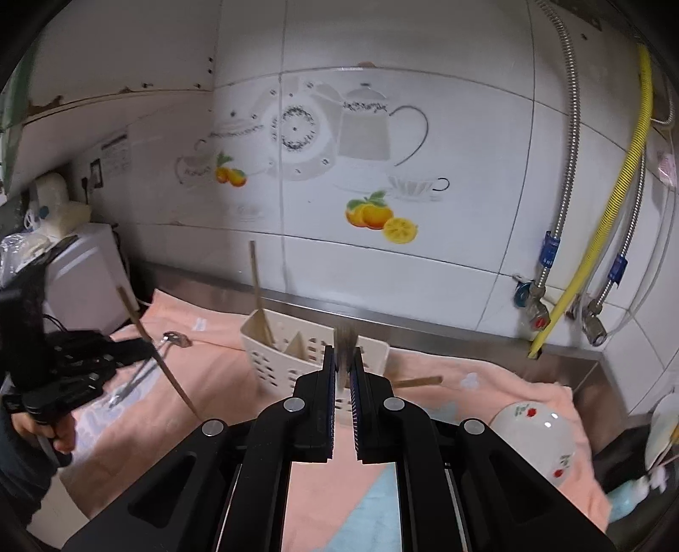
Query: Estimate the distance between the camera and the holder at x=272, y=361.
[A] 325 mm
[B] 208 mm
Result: [A] 325 mm
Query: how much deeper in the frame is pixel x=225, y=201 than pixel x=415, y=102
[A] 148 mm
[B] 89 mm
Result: [A] 148 mm
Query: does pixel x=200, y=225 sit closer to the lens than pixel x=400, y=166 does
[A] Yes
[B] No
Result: [B] No
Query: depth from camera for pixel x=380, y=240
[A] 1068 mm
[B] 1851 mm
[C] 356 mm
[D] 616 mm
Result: [C] 356 mm
